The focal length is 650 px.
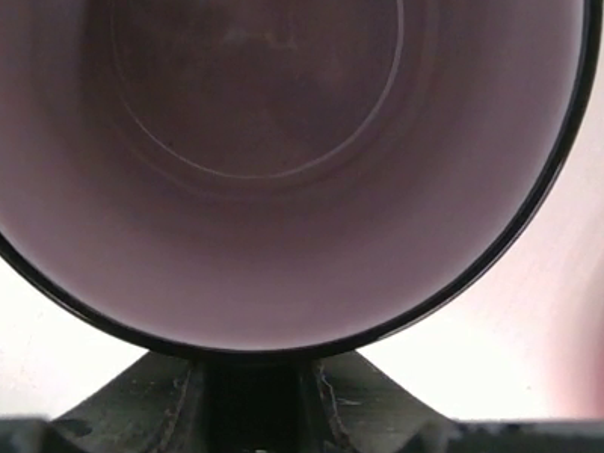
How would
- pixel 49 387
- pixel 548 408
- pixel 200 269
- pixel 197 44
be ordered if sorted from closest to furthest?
pixel 200 269, pixel 197 44, pixel 49 387, pixel 548 408

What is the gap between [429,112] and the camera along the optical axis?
0.12m

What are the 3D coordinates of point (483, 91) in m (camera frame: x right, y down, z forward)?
(0.030, -0.023, 0.111)

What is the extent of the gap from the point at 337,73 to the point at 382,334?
0.219ft

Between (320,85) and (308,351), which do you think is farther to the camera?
(320,85)

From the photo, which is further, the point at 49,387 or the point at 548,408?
the point at 548,408

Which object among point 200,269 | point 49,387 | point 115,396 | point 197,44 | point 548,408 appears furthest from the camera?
point 548,408

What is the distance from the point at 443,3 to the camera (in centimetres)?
12.2

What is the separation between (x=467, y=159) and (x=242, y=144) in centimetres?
5.4

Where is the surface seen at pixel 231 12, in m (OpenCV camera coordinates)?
(-0.015, -0.046, 0.138)

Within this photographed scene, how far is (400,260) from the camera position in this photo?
106 mm

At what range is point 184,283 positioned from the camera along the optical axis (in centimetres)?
10.8

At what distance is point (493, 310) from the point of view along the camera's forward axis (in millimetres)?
208

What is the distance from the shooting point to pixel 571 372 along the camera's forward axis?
21.8 centimetres

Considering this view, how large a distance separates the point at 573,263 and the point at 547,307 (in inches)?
0.63

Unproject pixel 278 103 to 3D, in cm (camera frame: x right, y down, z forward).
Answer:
(-0.5, -2.7, 14.3)

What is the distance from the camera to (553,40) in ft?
0.31

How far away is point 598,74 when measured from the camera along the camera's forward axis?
0.19m

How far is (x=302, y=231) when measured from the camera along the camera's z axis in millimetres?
124

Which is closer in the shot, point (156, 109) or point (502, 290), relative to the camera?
point (156, 109)

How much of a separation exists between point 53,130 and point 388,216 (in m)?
0.06

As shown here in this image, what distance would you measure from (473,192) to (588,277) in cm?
12.4

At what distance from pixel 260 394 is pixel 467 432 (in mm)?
74
